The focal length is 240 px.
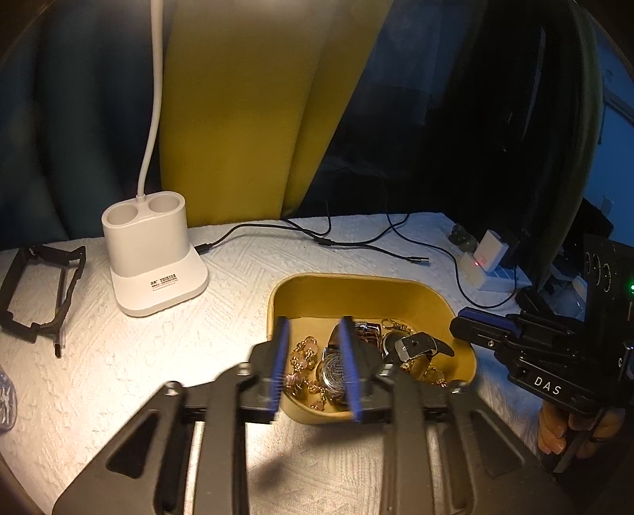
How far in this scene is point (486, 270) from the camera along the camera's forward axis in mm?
334

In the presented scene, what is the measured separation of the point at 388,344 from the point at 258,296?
0.437 feet

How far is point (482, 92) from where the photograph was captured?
56.4 centimetres

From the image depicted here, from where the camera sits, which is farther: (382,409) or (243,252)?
(243,252)

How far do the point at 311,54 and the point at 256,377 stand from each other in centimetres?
27.4

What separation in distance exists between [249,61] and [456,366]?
0.34m

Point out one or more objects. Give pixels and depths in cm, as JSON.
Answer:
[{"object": "table", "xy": [119, 357], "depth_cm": 13.9}, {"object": "yellow tray", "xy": [357, 285], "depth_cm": 21.2}, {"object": "desk lamp", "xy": [153, 262], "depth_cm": 20.4}, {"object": "round pocket watch", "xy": [333, 370], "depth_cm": 16.3}]

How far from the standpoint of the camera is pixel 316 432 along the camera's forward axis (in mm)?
145

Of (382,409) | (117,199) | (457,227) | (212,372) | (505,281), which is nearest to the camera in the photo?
(382,409)

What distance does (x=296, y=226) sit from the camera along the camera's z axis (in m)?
0.35

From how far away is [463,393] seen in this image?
0.06m

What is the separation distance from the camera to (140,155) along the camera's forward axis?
21.8 centimetres

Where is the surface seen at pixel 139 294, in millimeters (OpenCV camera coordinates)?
(-163, 33, 183)

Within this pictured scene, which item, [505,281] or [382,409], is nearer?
[382,409]

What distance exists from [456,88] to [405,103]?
33.4 cm

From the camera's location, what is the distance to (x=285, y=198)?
35.2cm

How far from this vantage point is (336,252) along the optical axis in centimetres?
33.0

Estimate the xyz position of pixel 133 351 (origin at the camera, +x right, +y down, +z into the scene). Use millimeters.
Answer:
(-149, 76, 149)
